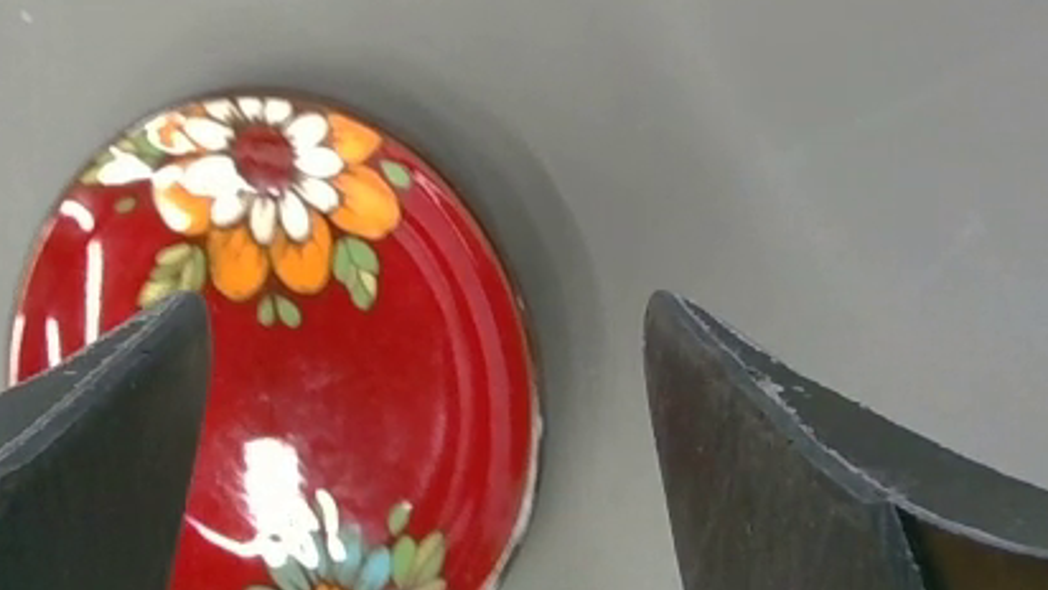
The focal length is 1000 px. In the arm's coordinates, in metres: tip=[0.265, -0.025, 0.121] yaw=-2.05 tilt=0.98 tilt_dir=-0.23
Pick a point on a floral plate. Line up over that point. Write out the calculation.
Floral plate: pixel (326, 372)
Spot straight below the gripper: (578, 282)
Offset right in the image ≈ -0.064 m
Offset up in the image ≈ -0.024 m
Image right, in the arm's axes = (cos(yaw), sin(yaw)) = (cos(-2.05), sin(-2.05)) = (-0.461, -0.887)
Image up, in the arm's axes = (-sin(yaw), cos(yaw)) = (0.887, -0.461)
Move = offset right × image right + offset up × image up = -0.064 × (-0.461, -0.887) + (-0.024) × (0.887, -0.461) = (0.008, 0.068) m
Goal = tip + move = (0.265, -0.025) + (0.008, 0.068) = (0.273, 0.043) m
Length of the move = √(0.008² + 0.068²) = 0.068 m
Lined up to begin with (within 0.02 m)? 0.068 ≥ 0.02, so no
